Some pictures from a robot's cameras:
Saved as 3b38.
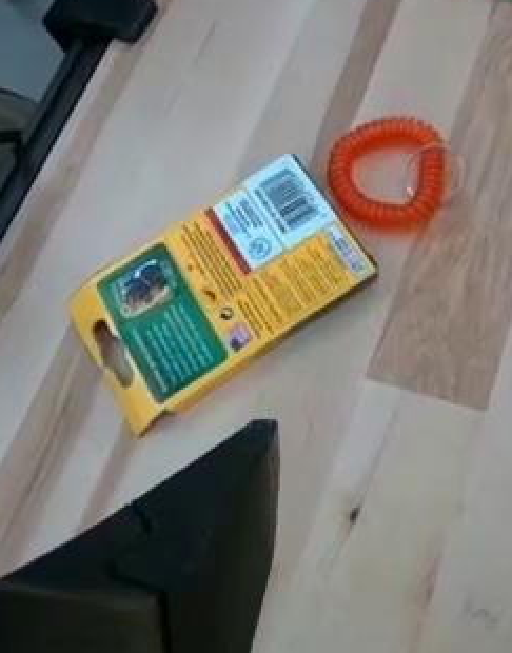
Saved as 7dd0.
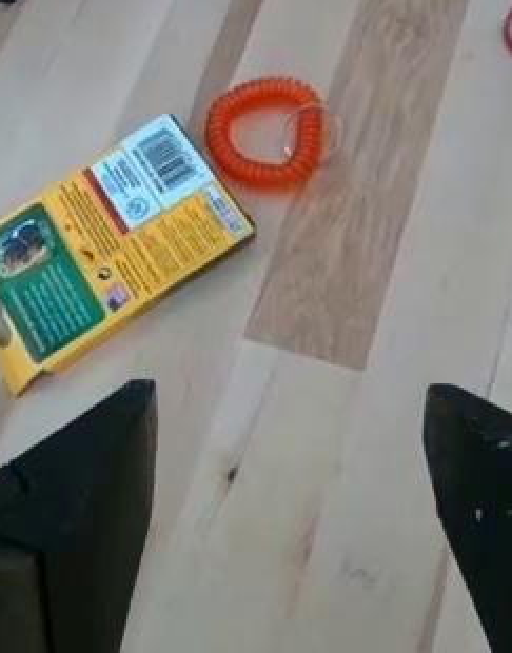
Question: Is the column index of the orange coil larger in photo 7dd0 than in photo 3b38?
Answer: no

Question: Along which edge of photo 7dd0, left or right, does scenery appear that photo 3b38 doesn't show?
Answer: right

